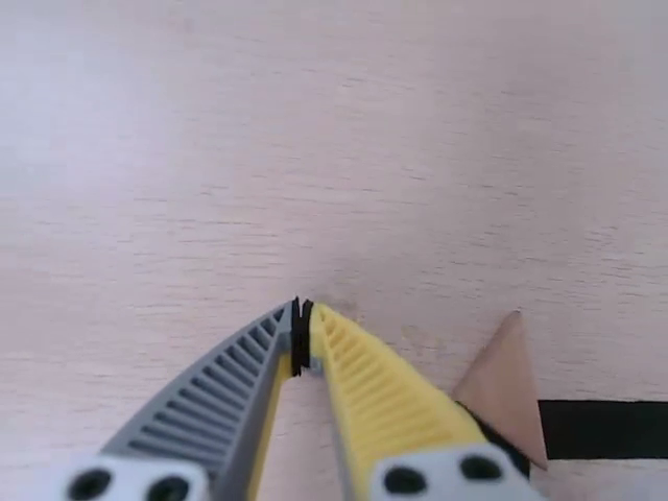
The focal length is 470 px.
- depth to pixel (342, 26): 0.154 m
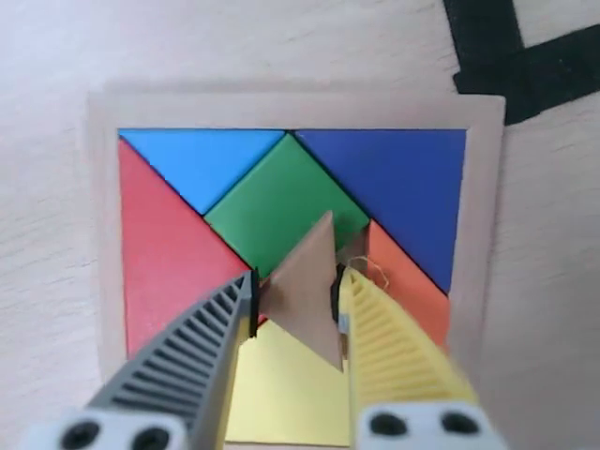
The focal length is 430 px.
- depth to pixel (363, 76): 0.127 m
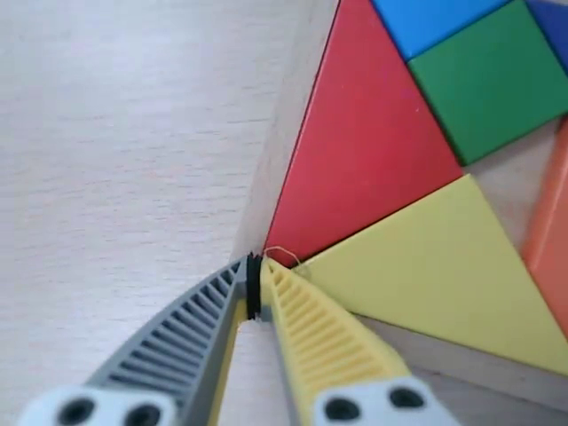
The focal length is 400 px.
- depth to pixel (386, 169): 0.135 m
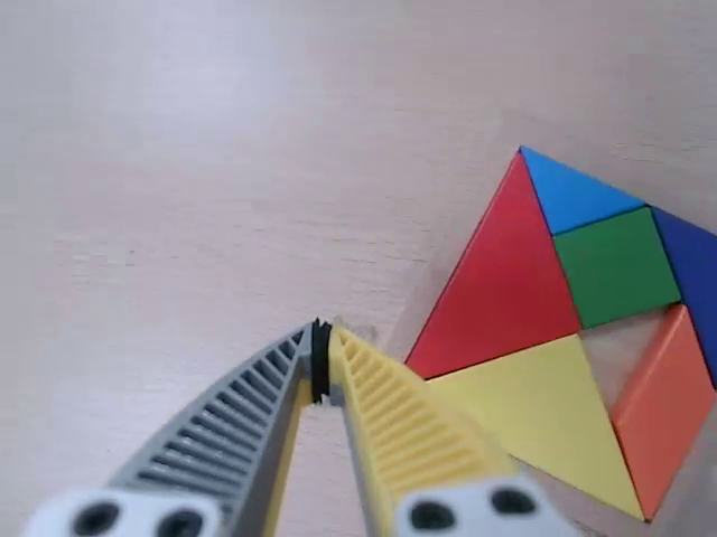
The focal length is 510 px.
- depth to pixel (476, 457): 0.084 m
